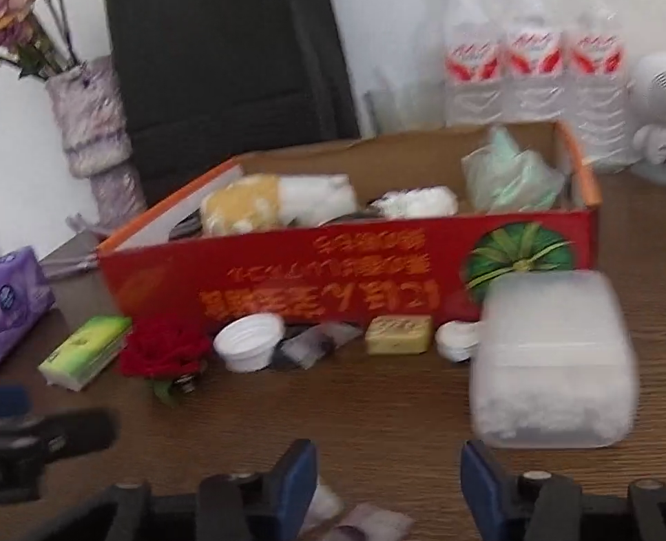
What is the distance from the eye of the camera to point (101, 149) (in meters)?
0.60

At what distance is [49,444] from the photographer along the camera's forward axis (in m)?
0.15

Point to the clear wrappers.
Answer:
(349, 537)

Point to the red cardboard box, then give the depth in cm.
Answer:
(352, 275), 28.1 cm

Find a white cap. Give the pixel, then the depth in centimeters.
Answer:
[247,341], 29.1 centimeters

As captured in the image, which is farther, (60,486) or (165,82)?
(165,82)

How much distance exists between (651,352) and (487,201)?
7.63 inches

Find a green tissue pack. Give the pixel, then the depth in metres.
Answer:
[87,351], 0.325 metres

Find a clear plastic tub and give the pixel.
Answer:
(552, 372)

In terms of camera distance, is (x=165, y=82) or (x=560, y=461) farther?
(x=165, y=82)

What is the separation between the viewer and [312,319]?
0.31 metres

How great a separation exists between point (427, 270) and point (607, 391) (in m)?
0.12

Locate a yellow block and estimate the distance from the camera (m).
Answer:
(399, 334), 0.272 m

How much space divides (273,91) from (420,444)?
392 mm

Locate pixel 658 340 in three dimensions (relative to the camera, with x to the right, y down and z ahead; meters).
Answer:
(0.170, 0.033, 0.228)

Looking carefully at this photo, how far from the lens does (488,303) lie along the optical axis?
232mm

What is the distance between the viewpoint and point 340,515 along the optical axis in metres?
0.18

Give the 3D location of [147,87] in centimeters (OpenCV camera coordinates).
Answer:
(-21.5, -21.3, 54.0)

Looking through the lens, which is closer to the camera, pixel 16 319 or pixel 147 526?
pixel 147 526

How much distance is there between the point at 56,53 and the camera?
0.55 metres

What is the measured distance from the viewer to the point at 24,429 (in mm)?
145

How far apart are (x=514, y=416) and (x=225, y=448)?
13.7 cm

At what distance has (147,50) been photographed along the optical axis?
51.9cm
